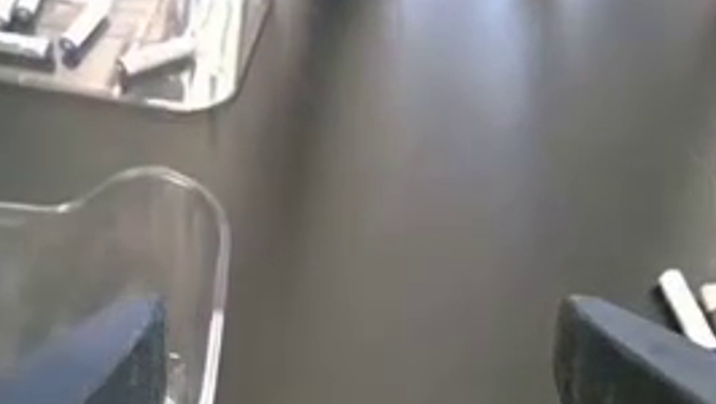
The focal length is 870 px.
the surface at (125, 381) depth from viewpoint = 3.3 inches
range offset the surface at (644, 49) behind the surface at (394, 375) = 7.3 inches
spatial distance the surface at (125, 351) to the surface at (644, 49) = 19.9 inches
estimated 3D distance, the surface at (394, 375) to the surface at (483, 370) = 1.5 inches
